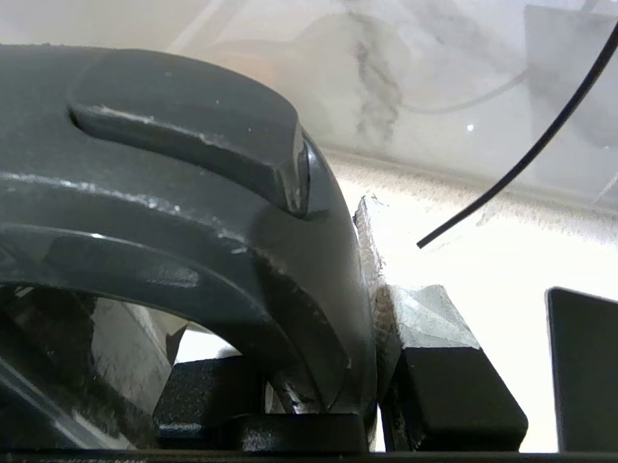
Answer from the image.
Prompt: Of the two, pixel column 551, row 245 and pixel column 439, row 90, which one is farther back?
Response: Pixel column 551, row 245.

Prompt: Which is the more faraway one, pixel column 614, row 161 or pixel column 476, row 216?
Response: Pixel column 476, row 216.

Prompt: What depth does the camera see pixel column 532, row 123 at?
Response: ~0.363 m.

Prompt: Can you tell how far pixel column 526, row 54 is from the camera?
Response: ~0.323 m.

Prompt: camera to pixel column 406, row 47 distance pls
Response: ~0.337 m.

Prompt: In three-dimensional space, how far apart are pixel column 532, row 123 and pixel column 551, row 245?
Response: ~0.138 m.

